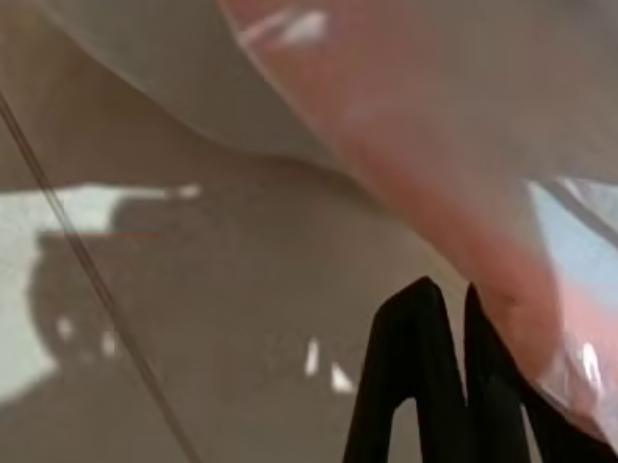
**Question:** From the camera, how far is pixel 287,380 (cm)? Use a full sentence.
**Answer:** From the lens, pixel 287,380 is about 30.9cm away.

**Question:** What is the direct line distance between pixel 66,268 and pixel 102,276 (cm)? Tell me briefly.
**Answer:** Straight-line distance, pixel 66,268 to pixel 102,276: 1.1cm.

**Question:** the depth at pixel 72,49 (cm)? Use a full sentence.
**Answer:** The range from the camera to pixel 72,49 is 30.4cm.

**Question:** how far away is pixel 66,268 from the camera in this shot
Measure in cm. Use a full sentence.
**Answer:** The camera depth at pixel 66,268 is 30.7cm.

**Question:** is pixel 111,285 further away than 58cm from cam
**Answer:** No.

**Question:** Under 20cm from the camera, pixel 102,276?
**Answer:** No.

